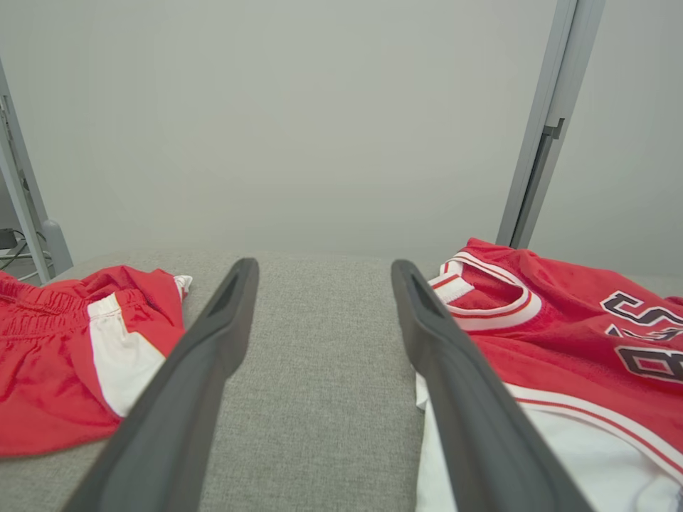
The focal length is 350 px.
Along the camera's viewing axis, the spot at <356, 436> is 0.203 m out.
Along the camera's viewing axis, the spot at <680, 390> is 0.213 m out.
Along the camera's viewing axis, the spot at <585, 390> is 0.217 m out.
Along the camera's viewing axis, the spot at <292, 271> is 0.382 m out.
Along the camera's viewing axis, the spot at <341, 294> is 0.336 m out.
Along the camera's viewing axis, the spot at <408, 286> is 0.093 m out.
